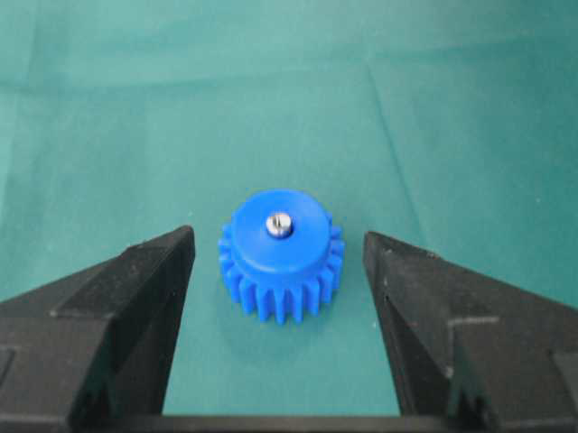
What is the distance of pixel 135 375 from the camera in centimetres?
12.0

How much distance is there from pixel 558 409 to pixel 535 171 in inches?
12.13

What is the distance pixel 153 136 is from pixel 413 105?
17.1cm

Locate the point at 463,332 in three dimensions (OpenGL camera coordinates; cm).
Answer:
(2.9, -1.8, -9.6)

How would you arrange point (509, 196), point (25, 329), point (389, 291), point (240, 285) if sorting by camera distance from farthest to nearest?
point (509, 196) > point (240, 285) > point (389, 291) > point (25, 329)

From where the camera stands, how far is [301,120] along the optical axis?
1.261ft

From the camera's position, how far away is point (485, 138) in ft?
1.23

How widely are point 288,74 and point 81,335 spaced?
0.34 m

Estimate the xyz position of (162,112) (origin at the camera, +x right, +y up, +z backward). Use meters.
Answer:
(-0.082, 0.075, -0.390)

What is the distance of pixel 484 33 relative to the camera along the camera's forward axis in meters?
0.43

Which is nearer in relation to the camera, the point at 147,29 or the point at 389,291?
the point at 389,291

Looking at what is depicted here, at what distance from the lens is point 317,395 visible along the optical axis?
28.6cm

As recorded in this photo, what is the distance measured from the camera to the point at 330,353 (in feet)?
0.98

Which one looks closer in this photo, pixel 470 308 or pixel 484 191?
pixel 470 308

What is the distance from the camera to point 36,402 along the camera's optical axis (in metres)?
0.08

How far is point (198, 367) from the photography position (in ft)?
0.97

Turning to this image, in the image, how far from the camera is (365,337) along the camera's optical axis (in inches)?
11.87

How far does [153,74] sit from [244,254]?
0.626 ft

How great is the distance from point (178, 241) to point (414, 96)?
0.970ft

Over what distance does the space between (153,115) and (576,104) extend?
0.920 ft

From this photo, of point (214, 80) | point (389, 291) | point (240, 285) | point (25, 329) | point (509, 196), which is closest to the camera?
point (25, 329)

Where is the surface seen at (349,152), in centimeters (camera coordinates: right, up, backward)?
(4.0, 4.5, -36.9)
